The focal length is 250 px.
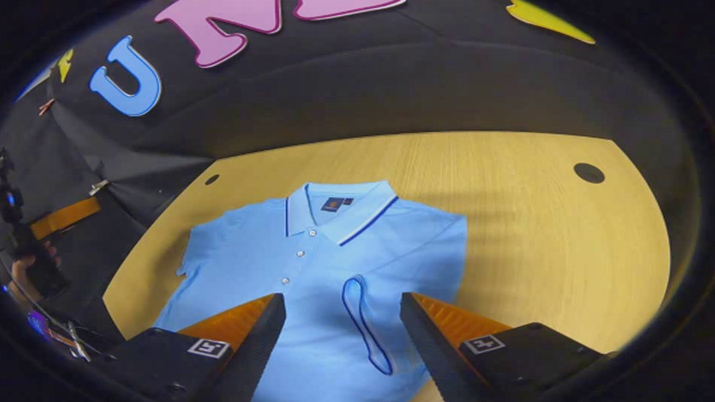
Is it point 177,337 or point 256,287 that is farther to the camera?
point 256,287

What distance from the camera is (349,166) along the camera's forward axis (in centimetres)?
44.4

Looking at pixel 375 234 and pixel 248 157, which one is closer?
pixel 375 234

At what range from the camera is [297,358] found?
19.6 cm

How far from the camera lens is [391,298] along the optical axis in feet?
0.727

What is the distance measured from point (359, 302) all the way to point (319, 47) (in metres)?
0.408

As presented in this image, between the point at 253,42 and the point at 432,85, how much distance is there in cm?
31.5

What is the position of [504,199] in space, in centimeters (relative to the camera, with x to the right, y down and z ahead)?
(20.0, -0.3, 28.0)

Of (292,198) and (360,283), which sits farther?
(292,198)

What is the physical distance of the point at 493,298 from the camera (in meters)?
0.193

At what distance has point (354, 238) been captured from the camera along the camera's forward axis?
0.982ft

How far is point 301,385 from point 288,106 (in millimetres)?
528

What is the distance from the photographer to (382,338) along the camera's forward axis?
0.633 feet

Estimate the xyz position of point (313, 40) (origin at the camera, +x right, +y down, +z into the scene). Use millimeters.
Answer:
(-61, -286, 289)

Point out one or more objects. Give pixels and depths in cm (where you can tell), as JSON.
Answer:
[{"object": "wooden worktop", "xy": [554, 244]}, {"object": "light blue polo shirt", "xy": [307, 289], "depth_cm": 26.1}]

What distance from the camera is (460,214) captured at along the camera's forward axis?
277mm

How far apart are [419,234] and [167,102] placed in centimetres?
63.4

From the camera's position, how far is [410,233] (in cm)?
27.9
